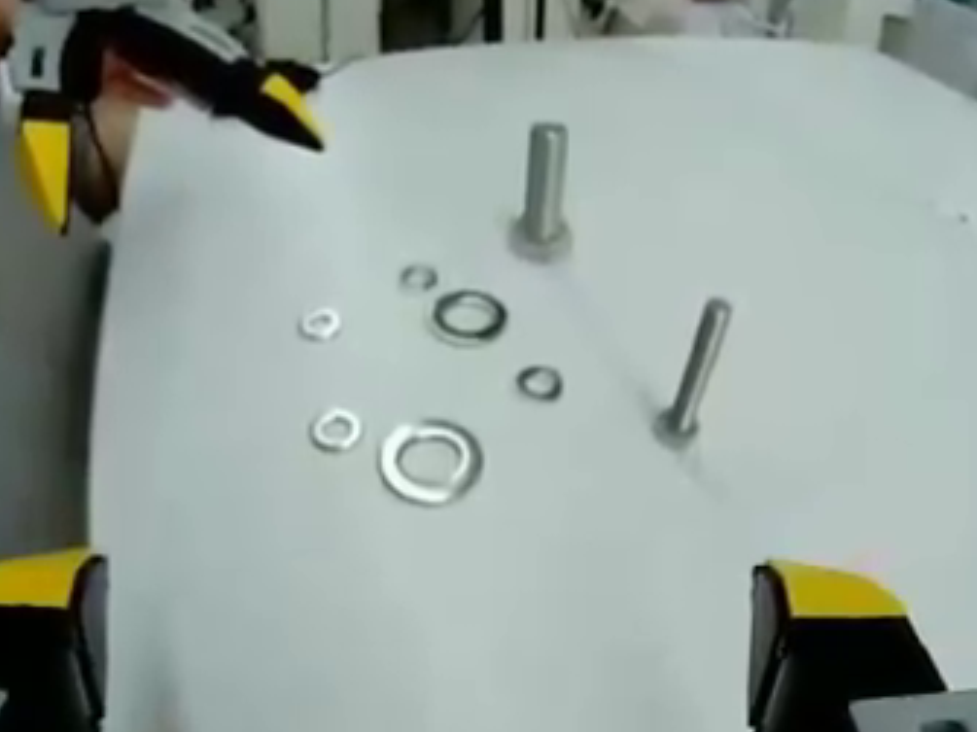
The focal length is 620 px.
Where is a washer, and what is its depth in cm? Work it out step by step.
Position in the image: (424, 491)
Opposite edges: (380, 463), (482, 463)
Apparent span = 482 - 380 = 102 px
True span ≈ 3.6 cm
Distance = focal length * true span / apparent span = 620 * 3.6 / 102 = 21.9 cm
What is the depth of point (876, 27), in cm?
243.7
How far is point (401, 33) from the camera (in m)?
2.115
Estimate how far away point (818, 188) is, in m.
0.370
